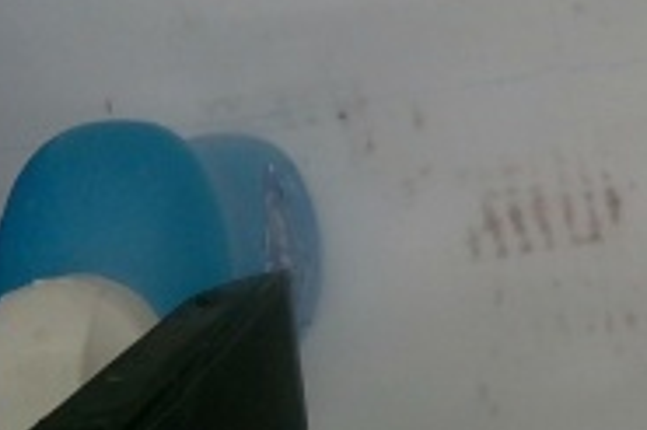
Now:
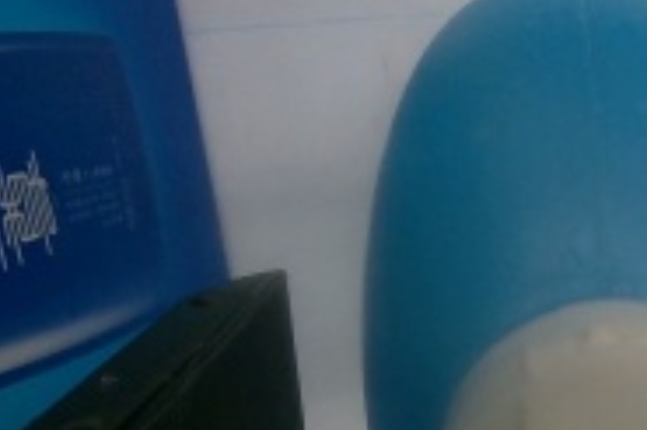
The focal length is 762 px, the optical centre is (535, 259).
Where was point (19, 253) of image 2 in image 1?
out of view
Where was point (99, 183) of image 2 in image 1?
out of view
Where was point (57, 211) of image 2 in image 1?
out of view
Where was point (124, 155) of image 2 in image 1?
out of view
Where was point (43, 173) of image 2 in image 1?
out of view
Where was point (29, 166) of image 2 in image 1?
out of view
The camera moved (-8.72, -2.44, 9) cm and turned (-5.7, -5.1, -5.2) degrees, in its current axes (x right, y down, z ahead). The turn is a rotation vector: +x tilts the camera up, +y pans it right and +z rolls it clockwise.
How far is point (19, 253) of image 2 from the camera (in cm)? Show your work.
Match in image 1: out of view, so can't triangulate
Depth by eye ≈ 13.8 cm
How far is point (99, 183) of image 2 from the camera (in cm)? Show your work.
Match in image 1: out of view, so can't triangulate
Depth by eye ≈ 16.9 cm
